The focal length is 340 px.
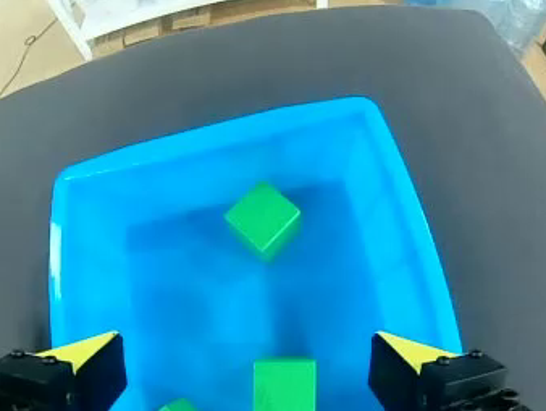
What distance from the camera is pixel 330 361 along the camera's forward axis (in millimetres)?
178

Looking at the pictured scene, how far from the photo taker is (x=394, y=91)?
249mm

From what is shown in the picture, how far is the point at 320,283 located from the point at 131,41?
1.546m

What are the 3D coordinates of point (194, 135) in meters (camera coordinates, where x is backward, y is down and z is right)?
(-0.157, -0.033, -0.037)

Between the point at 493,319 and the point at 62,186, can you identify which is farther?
the point at 493,319

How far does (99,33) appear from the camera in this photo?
1.215m

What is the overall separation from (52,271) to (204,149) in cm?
9.6

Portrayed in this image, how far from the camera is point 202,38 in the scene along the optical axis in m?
0.289

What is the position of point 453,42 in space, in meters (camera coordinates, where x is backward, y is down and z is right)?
(-0.271, -0.159, 0.175)

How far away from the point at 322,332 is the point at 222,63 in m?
0.224

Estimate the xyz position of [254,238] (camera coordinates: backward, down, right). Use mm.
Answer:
(-175, 17, -10)

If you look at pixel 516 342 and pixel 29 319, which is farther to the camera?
pixel 29 319

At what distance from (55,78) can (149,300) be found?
270mm

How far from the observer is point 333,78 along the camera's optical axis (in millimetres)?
257

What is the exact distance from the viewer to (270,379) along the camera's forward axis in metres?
0.144

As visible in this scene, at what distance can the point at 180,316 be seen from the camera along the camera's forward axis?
0.192 meters

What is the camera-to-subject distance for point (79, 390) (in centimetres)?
6.9

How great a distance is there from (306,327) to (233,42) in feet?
0.797

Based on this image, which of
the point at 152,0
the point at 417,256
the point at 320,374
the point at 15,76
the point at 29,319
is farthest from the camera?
the point at 15,76

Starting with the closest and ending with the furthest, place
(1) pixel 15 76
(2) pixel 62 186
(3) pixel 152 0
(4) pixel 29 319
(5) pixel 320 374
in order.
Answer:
(2) pixel 62 186
(5) pixel 320 374
(4) pixel 29 319
(3) pixel 152 0
(1) pixel 15 76

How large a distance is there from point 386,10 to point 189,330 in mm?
332

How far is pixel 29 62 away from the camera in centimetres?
146.5
